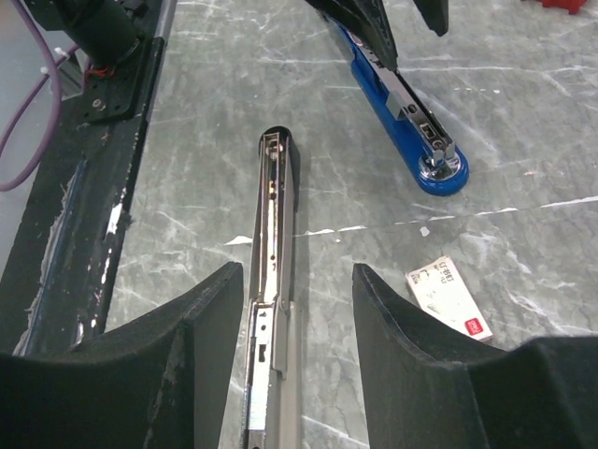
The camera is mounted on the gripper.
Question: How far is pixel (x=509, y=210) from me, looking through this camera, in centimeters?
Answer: 26.6cm.

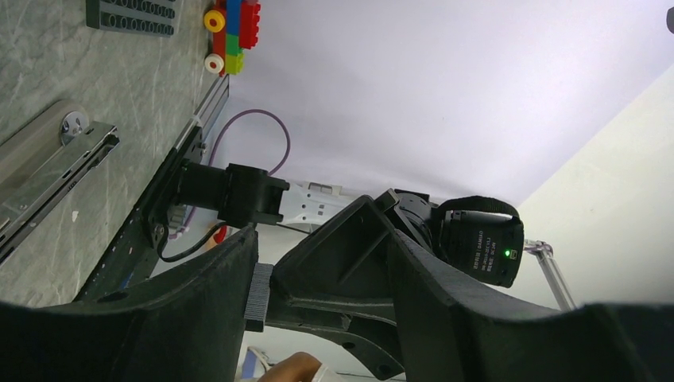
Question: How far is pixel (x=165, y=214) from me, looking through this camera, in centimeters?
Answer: 46.4cm.

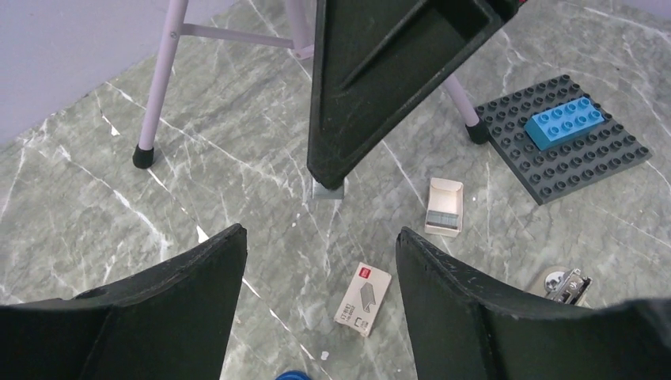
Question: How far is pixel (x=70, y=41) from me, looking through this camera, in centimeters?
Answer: 40.5cm.

